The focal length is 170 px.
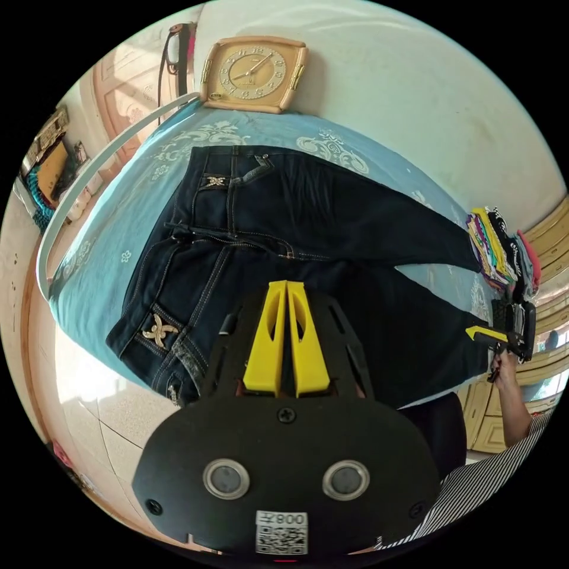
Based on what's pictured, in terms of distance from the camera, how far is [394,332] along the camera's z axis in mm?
326

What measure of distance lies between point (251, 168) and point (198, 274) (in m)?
0.30

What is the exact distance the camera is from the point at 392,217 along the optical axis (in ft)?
1.38

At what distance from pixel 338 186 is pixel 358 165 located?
23.5 cm

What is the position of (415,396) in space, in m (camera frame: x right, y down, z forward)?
(0.320, 0.266, 0.285)

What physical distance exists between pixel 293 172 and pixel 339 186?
13.6 centimetres

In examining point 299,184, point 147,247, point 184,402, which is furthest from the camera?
point 299,184

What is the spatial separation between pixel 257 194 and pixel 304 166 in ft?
0.58

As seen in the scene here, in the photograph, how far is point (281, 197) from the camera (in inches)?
13.61

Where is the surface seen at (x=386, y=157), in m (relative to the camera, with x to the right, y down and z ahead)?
(0.484, -0.645, 0.570)

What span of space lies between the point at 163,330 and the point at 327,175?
53.4cm

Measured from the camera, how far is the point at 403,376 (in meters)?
0.30

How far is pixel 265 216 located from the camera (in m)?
0.32

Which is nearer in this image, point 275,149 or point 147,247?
point 147,247

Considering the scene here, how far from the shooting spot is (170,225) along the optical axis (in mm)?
273

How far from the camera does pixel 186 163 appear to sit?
340 mm

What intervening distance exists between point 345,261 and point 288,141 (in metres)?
0.49

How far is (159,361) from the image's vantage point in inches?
8.17

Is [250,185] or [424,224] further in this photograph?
[424,224]

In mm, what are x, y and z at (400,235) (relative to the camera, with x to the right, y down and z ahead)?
(339, -162, 412)

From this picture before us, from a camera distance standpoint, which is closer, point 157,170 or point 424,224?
point 157,170

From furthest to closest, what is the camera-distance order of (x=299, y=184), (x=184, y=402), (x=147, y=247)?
1. (x=299, y=184)
2. (x=147, y=247)
3. (x=184, y=402)

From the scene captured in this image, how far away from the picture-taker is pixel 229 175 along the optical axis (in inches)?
13.07
